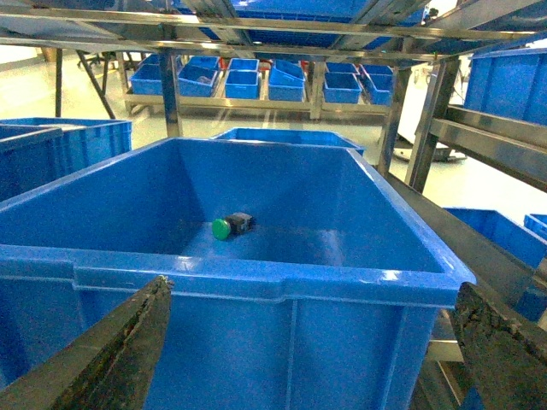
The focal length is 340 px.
The spot at x=122, y=397 and the green button at x=228, y=226: distance?
Options: 0.543 m | 0.125 m | 0.260 m

0.543 m

The spot at x=529, y=301 and the spot at x=523, y=353: distance?
Options: 0.460 m | 0.862 m

0.460 m

The spot at x=38, y=342 and the spot at x=232, y=350: distance?
Options: 0.131 m | 0.218 m | 0.599 m | 0.361 m

0.131 m

